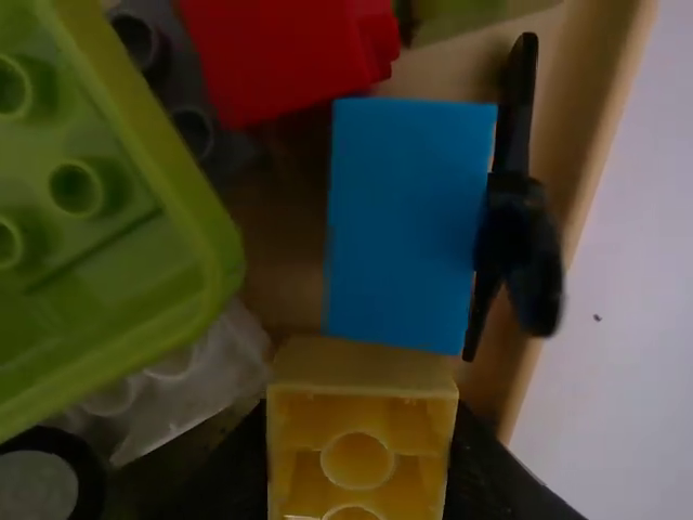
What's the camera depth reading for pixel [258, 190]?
8.7 cm
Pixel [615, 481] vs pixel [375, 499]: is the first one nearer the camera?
no
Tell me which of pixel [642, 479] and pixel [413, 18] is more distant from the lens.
pixel [642, 479]
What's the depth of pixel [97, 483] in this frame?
8.1 cm
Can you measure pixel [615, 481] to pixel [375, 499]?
6.9 cm
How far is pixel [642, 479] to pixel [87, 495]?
12.3 cm
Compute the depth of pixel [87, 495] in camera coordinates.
7.8 cm
